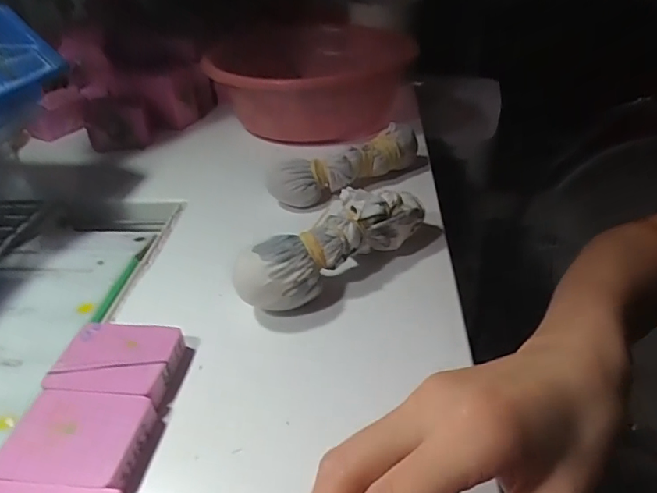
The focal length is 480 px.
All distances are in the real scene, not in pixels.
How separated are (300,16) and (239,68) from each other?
0.382m

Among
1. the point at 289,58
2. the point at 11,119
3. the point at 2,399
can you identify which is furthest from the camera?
the point at 289,58

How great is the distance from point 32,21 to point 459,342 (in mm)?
1210

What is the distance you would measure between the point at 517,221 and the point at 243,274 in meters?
0.686

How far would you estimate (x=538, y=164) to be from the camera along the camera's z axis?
861mm

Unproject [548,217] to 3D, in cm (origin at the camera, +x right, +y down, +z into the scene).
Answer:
(41.0, -5.4, 89.2)

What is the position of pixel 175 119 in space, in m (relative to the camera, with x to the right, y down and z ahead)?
(-0.209, -0.174, 0.658)

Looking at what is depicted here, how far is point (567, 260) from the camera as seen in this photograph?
96.2cm

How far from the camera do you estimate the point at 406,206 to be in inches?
15.23

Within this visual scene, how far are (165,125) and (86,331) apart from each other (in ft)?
1.384

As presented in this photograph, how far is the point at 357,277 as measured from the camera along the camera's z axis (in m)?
0.388

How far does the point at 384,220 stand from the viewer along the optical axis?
1.218 feet

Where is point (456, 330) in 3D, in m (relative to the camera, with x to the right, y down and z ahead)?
(0.113, 0.074, 0.424)

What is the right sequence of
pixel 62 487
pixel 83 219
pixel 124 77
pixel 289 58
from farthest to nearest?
pixel 289 58, pixel 124 77, pixel 83 219, pixel 62 487

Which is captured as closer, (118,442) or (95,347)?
(118,442)

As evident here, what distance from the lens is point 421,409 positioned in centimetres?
16.6

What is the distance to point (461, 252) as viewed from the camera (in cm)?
86.4

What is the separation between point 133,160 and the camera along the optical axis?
0.570 meters

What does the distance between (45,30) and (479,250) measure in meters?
1.072

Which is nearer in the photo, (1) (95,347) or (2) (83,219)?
(1) (95,347)

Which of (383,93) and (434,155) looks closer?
(383,93)

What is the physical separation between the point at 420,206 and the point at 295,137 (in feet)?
0.908

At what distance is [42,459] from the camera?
0.250 meters
